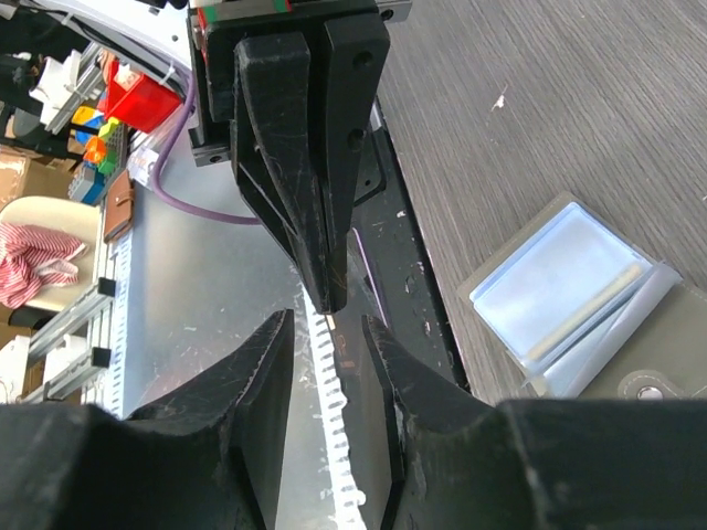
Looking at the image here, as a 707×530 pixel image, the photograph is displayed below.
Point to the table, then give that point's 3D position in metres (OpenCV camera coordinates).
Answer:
(634,99), at (0.187, -0.110, 0.326)

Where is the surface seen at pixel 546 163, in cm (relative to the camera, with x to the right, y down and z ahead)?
(13.9, -7.3, 35.2)

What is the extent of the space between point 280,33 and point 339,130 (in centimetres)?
4.1

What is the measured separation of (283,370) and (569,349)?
231mm

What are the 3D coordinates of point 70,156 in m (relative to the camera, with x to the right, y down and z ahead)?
(-0.976, -0.374, 1.590)

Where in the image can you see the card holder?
[622,301]

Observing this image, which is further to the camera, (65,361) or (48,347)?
(48,347)

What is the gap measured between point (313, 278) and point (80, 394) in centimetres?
66.5

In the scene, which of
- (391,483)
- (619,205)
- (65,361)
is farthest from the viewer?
(65,361)

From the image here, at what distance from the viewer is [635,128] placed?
1.050 feet

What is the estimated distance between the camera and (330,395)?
0.407 metres

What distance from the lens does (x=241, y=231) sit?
0.563 m

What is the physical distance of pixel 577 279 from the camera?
30.5cm

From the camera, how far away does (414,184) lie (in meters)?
0.423

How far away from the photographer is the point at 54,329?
31.37 inches

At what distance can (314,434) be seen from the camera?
1.335 ft

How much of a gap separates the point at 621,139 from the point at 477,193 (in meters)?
0.102

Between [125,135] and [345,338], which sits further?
[125,135]

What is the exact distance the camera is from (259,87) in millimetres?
154
